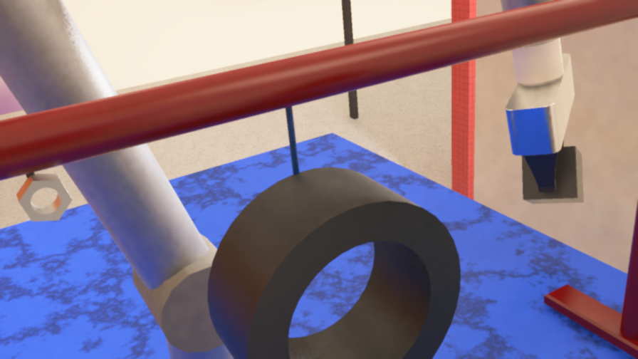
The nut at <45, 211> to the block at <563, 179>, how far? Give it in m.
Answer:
0.494 meters
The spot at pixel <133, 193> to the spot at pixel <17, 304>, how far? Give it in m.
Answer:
0.370 meters
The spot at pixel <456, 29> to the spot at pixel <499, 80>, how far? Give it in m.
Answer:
0.887 meters
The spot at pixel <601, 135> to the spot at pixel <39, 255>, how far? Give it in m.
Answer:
0.844 meters
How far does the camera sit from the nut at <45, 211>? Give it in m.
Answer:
0.232 meters
